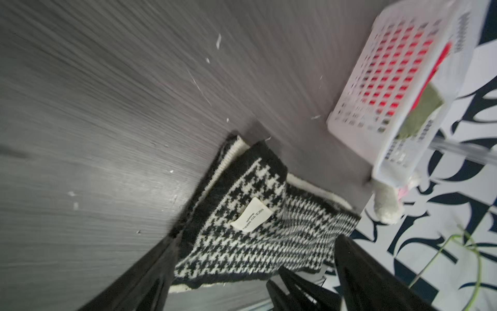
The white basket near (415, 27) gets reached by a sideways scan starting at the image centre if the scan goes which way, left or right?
right
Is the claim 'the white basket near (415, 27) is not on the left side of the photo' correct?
yes
